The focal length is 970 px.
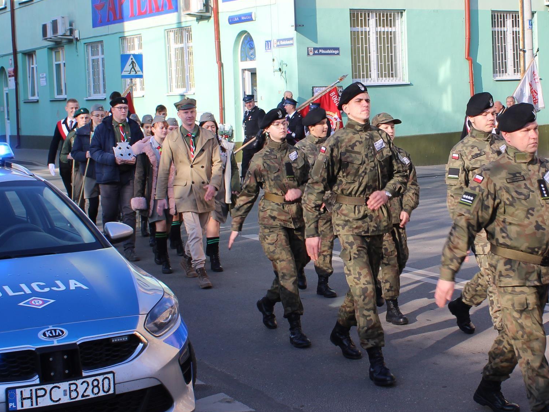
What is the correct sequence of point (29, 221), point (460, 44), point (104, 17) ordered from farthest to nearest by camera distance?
point (104, 17)
point (460, 44)
point (29, 221)

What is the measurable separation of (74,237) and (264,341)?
208 cm

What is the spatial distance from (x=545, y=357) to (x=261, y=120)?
149 inches

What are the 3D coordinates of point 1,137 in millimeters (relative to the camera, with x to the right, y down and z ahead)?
(-10902, -2765, 40722)

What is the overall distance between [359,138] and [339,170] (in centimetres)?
26

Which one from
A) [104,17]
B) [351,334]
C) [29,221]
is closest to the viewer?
[29,221]

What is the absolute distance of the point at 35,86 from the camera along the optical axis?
36.6 m

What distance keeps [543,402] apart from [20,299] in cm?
263

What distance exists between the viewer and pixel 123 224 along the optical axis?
625 centimetres

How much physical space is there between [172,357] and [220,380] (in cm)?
152

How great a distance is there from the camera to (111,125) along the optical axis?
1177cm

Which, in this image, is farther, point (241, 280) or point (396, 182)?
point (241, 280)

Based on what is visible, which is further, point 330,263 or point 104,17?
point 104,17

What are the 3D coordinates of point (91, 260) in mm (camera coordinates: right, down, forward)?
(-1006, 298, 5553)

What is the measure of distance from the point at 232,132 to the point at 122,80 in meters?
12.6

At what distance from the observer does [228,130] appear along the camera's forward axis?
52.2ft

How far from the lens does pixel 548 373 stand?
4.83m

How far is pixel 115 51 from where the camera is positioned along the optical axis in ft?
96.8

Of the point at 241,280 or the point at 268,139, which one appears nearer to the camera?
the point at 268,139

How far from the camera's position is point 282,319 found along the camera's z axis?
27.2ft

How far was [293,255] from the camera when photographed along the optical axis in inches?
305

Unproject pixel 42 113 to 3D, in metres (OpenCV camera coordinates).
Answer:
(-8.10, -3.27, 35.38)

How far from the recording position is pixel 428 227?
13.6 metres
